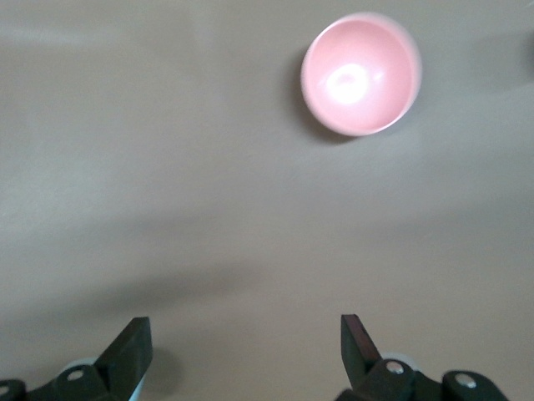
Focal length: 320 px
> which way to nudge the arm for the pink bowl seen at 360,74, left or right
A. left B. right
B
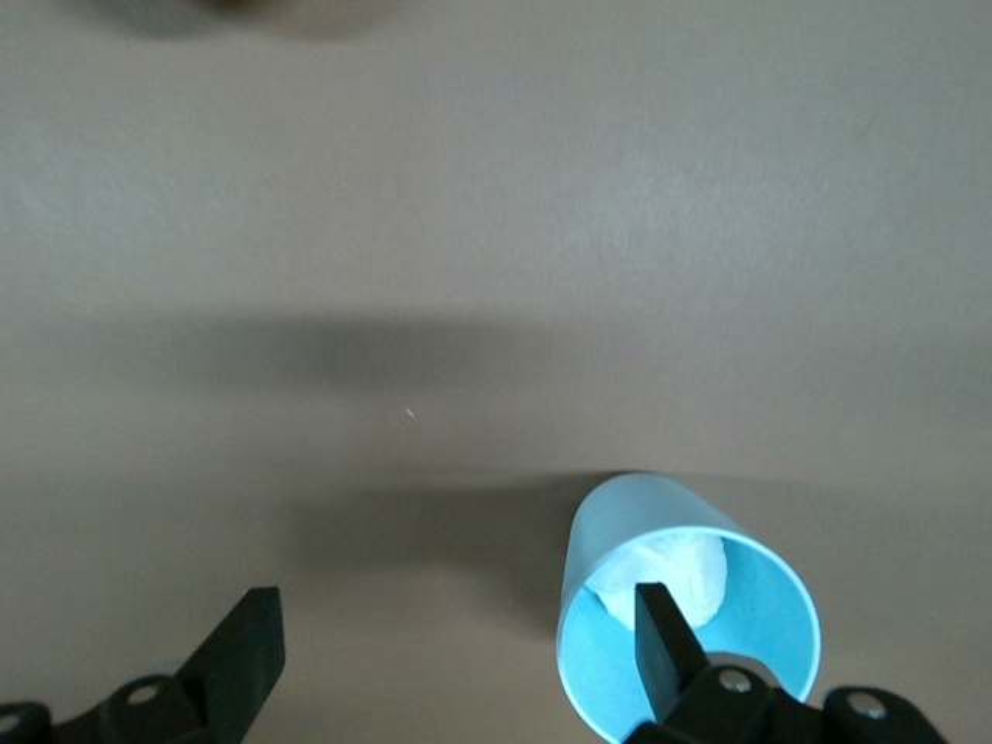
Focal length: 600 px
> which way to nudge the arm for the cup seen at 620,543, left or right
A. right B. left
A
